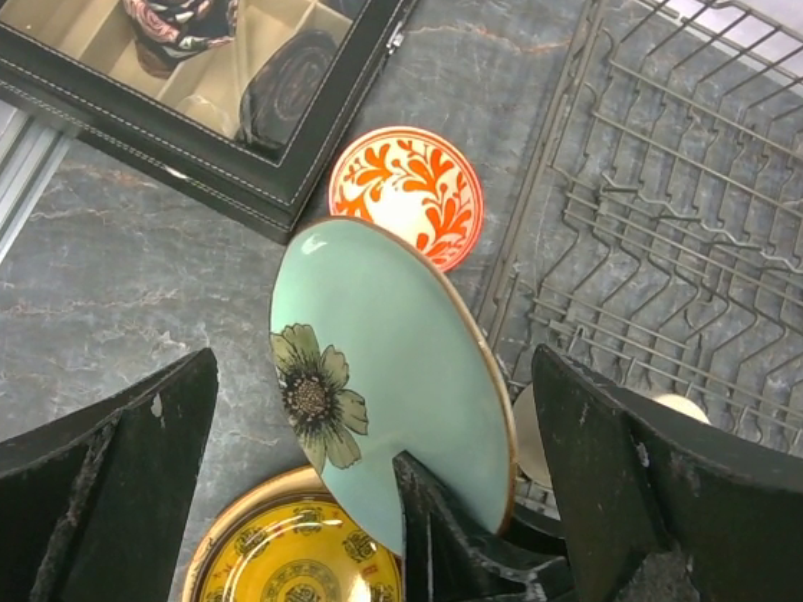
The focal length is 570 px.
lateral delta fingertips to the yellow plate located at (283,563)
A: right: 6.5 centimeters
B: left: 6.5 centimeters
=> B
What's the distance from the claw tips to the pale green flowered plate located at (387,368)?
A: 14.8 centimeters
B: 7.2 centimeters
=> A
Is the small red-orange bowl located at (398,178) rightward of where the gripper currently is?
A: Yes
B: No
=> A
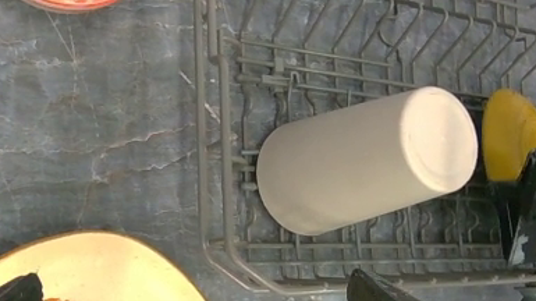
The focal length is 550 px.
lateral delta fingertips to the beige cup located at (354,165)
A: left: 9.1 centimeters
B: right: 9.1 centimeters
=> B
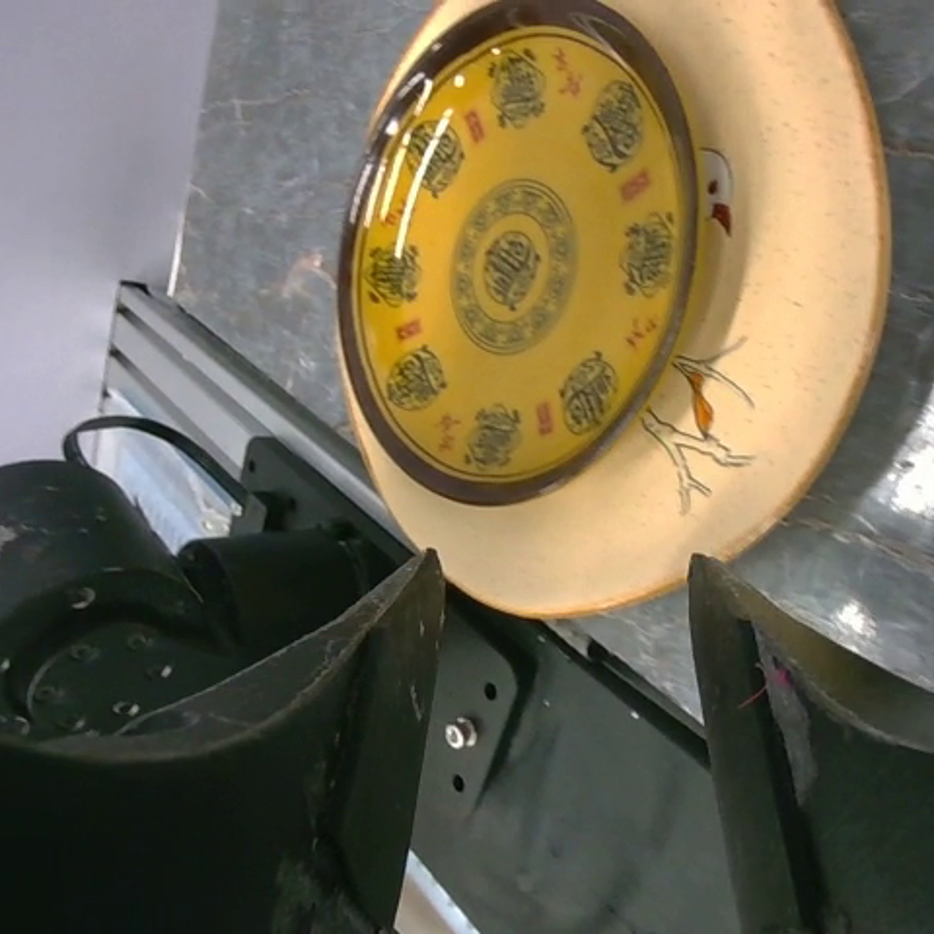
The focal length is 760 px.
lateral delta fingertips to the yellow plate located at (522,251)
Give it in centimetres.
=> left: 1.4 centimeters
